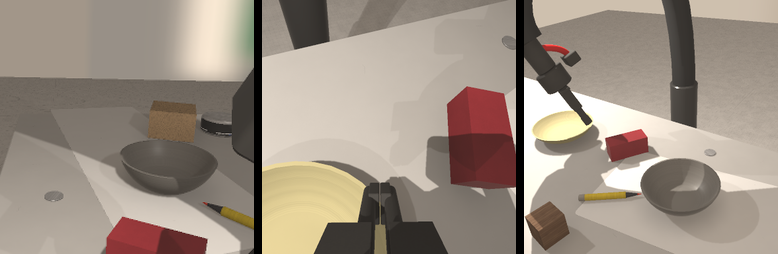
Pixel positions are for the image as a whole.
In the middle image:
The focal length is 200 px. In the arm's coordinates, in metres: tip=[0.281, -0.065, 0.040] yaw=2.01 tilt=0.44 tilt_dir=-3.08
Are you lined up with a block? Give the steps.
Block: at (481, 141)
Going straight down, the gripper lands at: (370, 196)
Gap right in the picture ≈ 0.091 m
Gap up in the picture ≈ 0.042 m
Picture right, in the arm's axes = (cos(yaw), sin(yaw)) = (cos(2.01), sin(2.01)) = (-0.425, 0.905)
Picture up, in the arm's axes = (-sin(yaw), cos(yaw)) = (-0.905, -0.425)
Move = gap right * picture right + gap up * picture up = 0.091 * (-0.425, 0.905) + 0.042 * (-0.905, -0.425) = (-0.077, 0.065) m
Goal = tip + move = (0.281, -0.065) + (-0.077, 0.065) = (0.204, 0.000) m
Length of the move = sqrt((-0.077)^2 + 0.065^2) = 0.101 m
Lined up (within 0.02 m)? 0.101 >= 0.02, so no
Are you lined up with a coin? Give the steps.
Coin: at (510, 42)
Going straight down, the gripper lands at: (370, 196)
Gap right in the picture ≈ 0.203 m
Gap up in the picture ≈ 0.205 m
Picture right, in the arm's axes = (cos(yaw), sin(yaw)) = (cos(2.01), sin(2.01)) = (-0.425, 0.905)
Picture up, in the arm's axes = (-sin(yaw), cos(yaw)) = (-0.905, -0.425)
Move = gap right * picture right + gap up * picture up = 0.203 * (-0.425, 0.905) + 0.205 * (-0.905, -0.425) = (-0.272, 0.097) m
Goal = tip + move = (0.281, -0.065) + (-0.272, 0.097) = (0.009, 0.032) m
Length of the move = sqrt((-0.272)^2 + 0.097^2) = 0.289 m
Lined up (within 0.02 m)? 0.289 >= 0.02, so no
